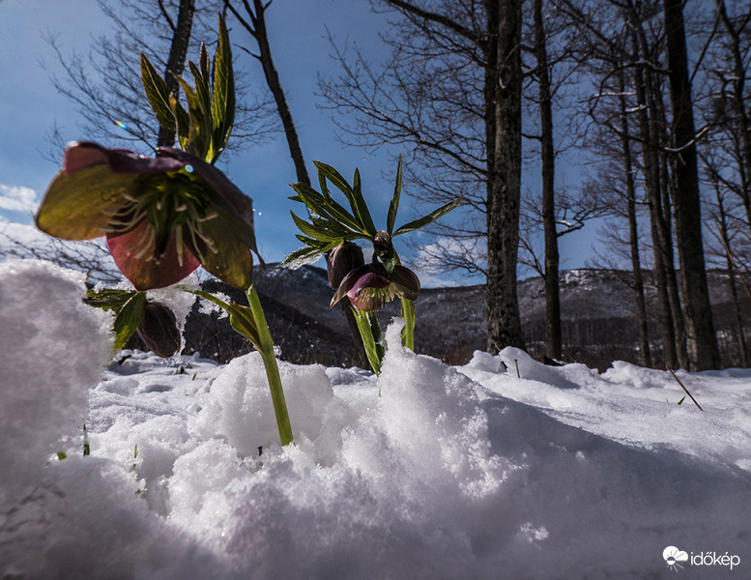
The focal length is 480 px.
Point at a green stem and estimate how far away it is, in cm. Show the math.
Pixel: (271, 364)
Opposite edges: (251, 285), (288, 442)
Apparent span = √((288 − 251)² + (442 − 285)²) = 161 px
True span ≈ 5.2 cm
Depth = focal length × true span ÷ apparent span = 480 × 5.2 ÷ 161 = 15.5 cm
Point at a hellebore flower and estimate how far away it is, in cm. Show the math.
Pixel: (152, 214)
Opposite edges: (51, 183), (254, 245)
Apparent span = √((254 − 51)² + (245 − 183)²) = 212 px
True span ≈ 5.5 cm
Depth = focal length × true span ÷ apparent span = 480 × 5.5 ÷ 212 = 12.5 cm
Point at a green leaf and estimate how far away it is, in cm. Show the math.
Pixel: (223, 90)
Opposite edges: (217, 154), (220, 14)
Apparent span = √((220 − 217)² + (154 − 14)²) = 140 px
True span ≈ 3.8 cm
Depth = focal length × true span ÷ apparent span = 480 × 3.8 ÷ 140 = 13.0 cm
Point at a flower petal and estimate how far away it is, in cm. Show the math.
Pixel: (115, 159)
Opposite edges: (65, 155), (184, 166)
Apparent span = √((184 − 65)² + (166 − 155)²) = 120 px
True span ≈ 2.6 cm
Depth = focal length × true span ÷ apparent span = 480 × 2.6 ÷ 120 = 10.4 cm
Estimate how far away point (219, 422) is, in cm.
18.0
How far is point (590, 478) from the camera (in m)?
0.119
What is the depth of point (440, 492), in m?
0.113
